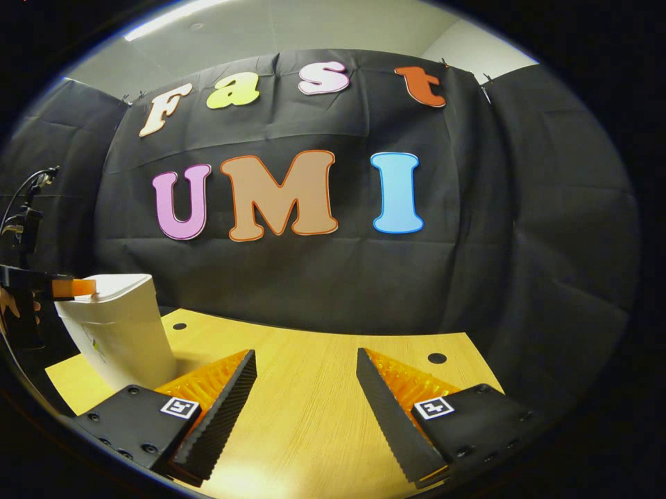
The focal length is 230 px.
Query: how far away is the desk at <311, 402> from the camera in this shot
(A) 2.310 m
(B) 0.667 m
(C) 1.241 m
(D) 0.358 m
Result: D
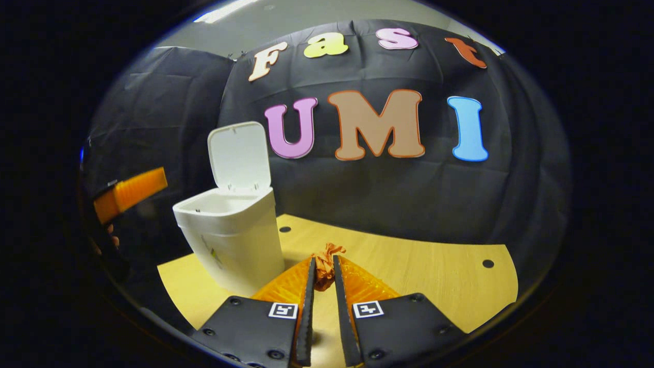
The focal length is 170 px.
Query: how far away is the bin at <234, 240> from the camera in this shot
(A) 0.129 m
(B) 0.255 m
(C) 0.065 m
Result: B
